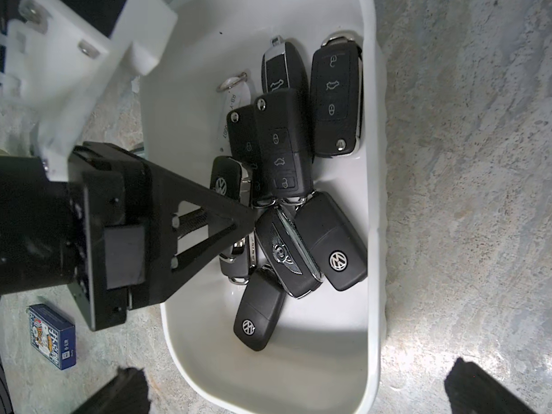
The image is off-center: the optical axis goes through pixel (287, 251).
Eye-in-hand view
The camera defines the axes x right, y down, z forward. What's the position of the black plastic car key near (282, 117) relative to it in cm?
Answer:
(-1.0, -8.3, 20.5)
